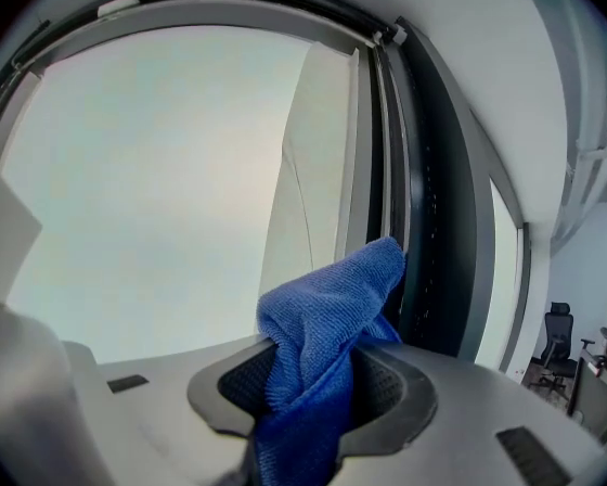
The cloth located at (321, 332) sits 2.8 in from the camera.
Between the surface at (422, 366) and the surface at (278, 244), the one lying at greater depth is the surface at (278, 244).
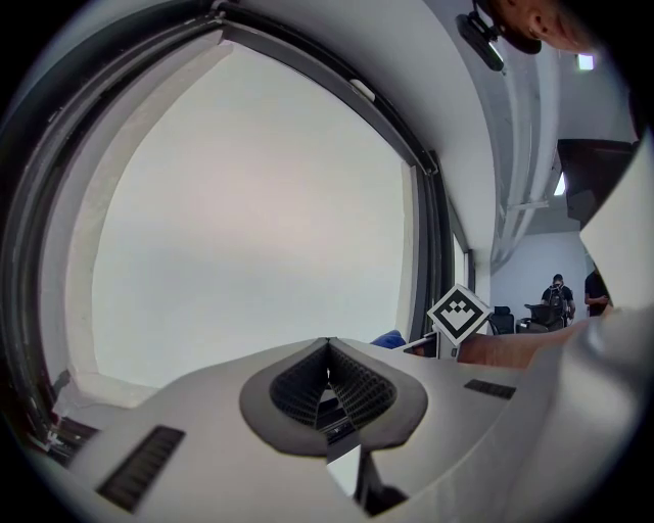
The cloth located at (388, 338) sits 10.0 in from the camera.
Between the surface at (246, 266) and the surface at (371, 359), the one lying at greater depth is the surface at (246, 266).
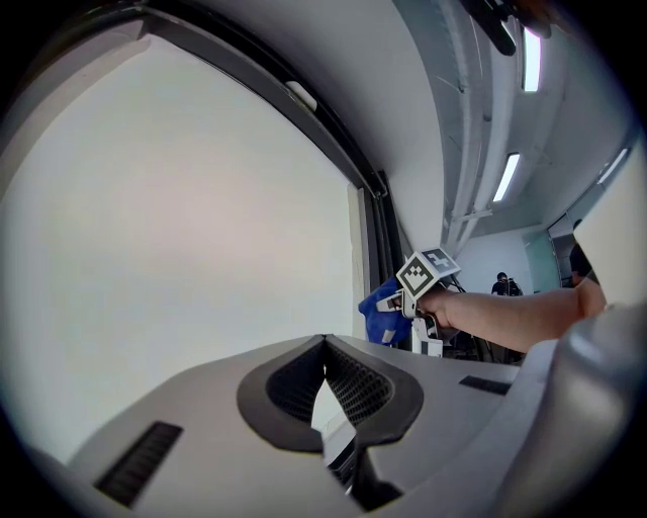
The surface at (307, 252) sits 11.7 in from the camera.
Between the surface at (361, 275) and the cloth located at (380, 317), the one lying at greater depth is the surface at (361, 275).
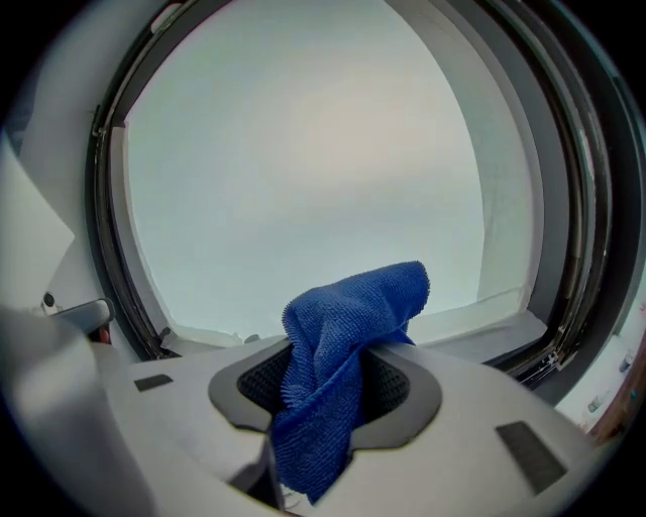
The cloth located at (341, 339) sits 3.0 in from the camera.
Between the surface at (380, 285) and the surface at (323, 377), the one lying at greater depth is the surface at (380, 285).
